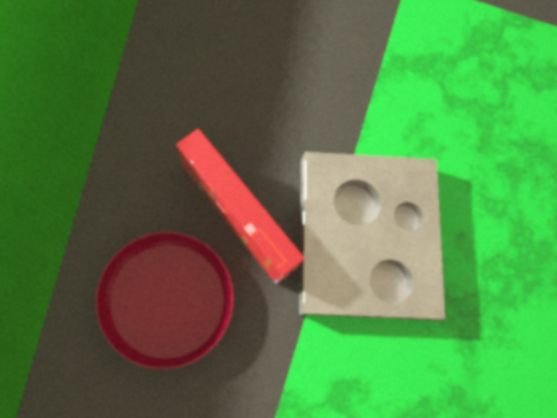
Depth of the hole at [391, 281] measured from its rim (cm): 1.9
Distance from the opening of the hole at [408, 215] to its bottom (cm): 1.5
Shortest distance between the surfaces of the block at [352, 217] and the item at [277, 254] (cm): 0.5
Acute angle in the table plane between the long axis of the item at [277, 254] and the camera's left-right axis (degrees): 51
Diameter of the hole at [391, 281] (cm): 4.8
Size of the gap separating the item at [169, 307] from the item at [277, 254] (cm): 3.4
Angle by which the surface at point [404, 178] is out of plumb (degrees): 90
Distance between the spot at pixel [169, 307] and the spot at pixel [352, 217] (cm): 23.3
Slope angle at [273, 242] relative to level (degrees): 0
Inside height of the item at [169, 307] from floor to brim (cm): 2.2
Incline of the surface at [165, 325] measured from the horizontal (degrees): 0
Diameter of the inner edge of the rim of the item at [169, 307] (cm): 14.3
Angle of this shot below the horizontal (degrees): 73
